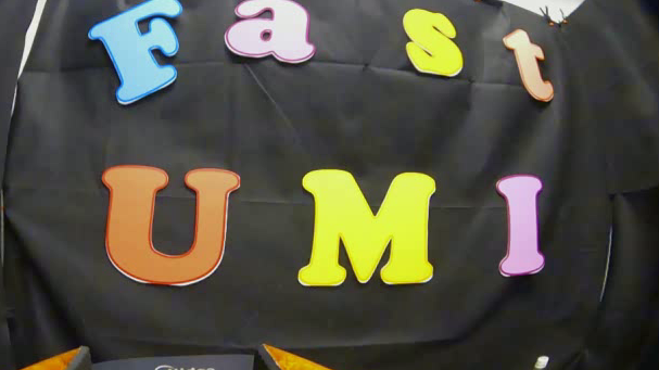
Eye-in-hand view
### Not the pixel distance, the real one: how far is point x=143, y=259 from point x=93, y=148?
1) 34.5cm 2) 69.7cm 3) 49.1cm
1

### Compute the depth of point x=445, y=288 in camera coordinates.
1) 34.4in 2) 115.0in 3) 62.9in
1

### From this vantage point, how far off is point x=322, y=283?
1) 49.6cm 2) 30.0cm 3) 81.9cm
3

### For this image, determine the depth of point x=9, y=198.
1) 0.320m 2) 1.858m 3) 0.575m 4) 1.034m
3

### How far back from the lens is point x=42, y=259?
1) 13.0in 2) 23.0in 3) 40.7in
2

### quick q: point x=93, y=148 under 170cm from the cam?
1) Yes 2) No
1

